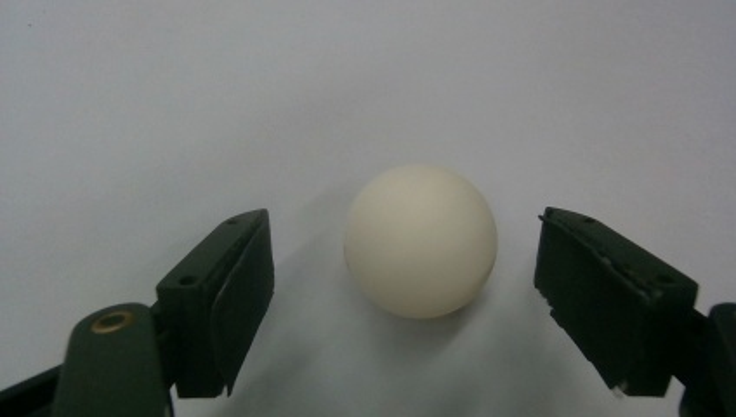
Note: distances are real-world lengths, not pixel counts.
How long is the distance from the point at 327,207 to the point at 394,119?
49 mm

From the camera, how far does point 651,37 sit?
0.198 m

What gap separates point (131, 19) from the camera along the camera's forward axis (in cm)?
17.0

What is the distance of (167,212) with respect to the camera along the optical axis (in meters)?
0.122

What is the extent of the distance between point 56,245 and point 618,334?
0.482ft

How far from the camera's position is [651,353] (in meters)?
0.062

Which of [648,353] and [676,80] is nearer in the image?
[648,353]

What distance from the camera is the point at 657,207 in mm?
139

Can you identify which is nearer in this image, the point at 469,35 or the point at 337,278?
the point at 337,278

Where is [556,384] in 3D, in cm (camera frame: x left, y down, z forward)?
(-5.2, 4.9, 10.4)

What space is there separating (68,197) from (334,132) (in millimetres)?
91

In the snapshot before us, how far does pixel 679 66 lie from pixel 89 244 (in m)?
0.264

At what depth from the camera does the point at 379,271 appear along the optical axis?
0.296 ft

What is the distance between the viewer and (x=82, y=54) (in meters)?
0.156

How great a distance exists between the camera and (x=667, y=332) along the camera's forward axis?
0.061 m

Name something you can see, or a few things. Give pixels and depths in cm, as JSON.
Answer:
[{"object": "ball", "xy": [420, 240], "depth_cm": 8.5}]

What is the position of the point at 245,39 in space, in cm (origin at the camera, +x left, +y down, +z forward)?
(5.6, -7.7, 17.0)

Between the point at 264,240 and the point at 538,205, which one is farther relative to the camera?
the point at 538,205
